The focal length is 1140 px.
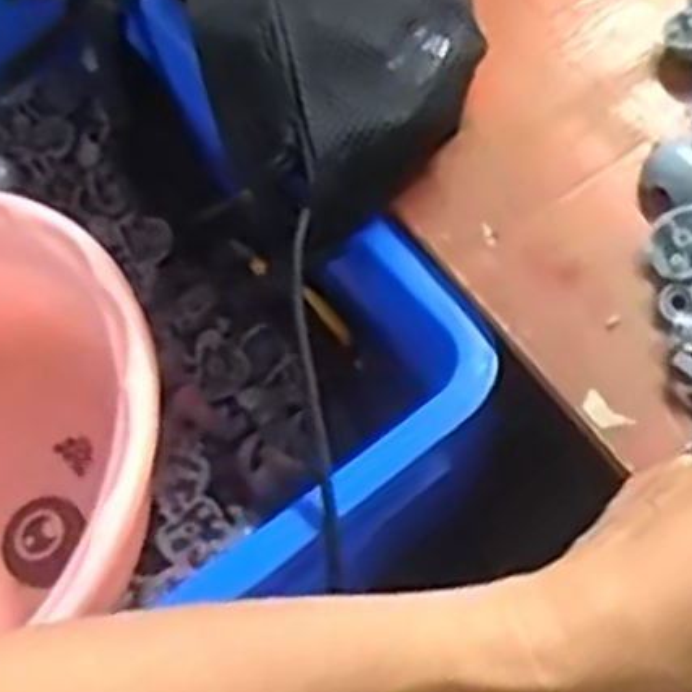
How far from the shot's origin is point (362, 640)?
0.370 m

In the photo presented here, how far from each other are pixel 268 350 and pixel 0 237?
0.558ft

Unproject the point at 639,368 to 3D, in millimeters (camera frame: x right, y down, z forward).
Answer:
(131, 10, 500)

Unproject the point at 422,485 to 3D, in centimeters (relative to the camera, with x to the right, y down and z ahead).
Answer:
(3.7, 6.4, 54.6)

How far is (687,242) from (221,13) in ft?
0.848

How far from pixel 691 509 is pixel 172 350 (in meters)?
0.442

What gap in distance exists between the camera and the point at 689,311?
49.9 centimetres

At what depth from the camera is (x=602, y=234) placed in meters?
0.538

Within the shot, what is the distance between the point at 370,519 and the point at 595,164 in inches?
8.18

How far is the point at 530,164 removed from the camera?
56.9 centimetres

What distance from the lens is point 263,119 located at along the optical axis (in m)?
0.568

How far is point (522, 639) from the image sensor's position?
0.353 meters

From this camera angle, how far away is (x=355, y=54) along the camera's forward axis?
0.530 meters

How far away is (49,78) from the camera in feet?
2.719

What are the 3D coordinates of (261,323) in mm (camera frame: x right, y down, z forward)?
(-51, -16, 735)

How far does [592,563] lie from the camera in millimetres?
363

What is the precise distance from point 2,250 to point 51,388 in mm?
112

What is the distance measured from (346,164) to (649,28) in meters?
0.202
